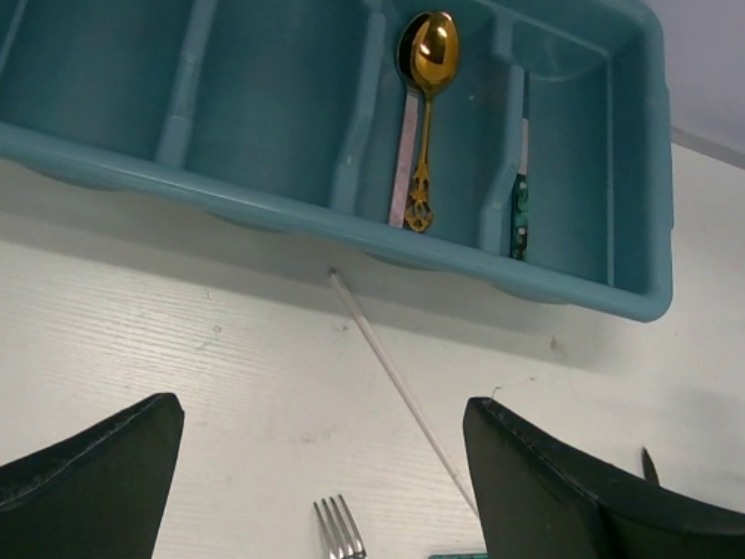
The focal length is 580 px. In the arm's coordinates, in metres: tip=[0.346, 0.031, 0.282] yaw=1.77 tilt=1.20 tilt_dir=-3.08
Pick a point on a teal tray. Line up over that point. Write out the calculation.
Teal tray: at (236, 95)
Going straight down, the gripper lands at: (210, 474)
Error right in the picture ~ -0.002 m
Error up in the picture ~ 0.291 m
Picture right, in the arm's axes = (cos(yaw), sin(yaw)) = (cos(1.77), sin(1.77)) = (-0.198, 0.980)
Picture up, in the arm's axes = (-sin(yaw), cos(yaw)) = (-0.980, -0.198)
Move = error right * picture right + error up * picture up = -0.002 * (-0.198, 0.980) + 0.291 * (-0.980, -0.198) = (-0.285, -0.060) m
Goal = tip + move = (0.346, 0.031) + (-0.285, -0.060) = (0.061, -0.029) m
Distance to move = sqrt((-0.285)**2 + (-0.060)**2) = 0.291 m
Lined up already (within 0.02 m)? 0.291 >= 0.02, so no
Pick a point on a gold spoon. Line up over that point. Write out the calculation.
Gold spoon: at (434, 64)
Going straight down, the gripper lands at: (210, 474)
Error right in the picture ~ 0.159 m
Error up in the picture ~ 0.346 m
Picture right, in the arm's axes = (cos(yaw), sin(yaw)) = (cos(1.77), sin(1.77)) = (-0.198, 0.980)
Picture up, in the arm's axes = (-sin(yaw), cos(yaw)) = (-0.980, -0.198)
Move = error right * picture right + error up * picture up = 0.159 * (-0.198, 0.980) + 0.346 * (-0.980, -0.198) = (-0.371, 0.087) m
Goal = tip + move = (0.346, 0.031) + (-0.371, 0.087) = (-0.025, 0.118) m
Distance to move = sqrt((-0.371)**2 + 0.087**2) = 0.381 m
Lined up already (within 0.02 m)? 0.381 >= 0.02, so no
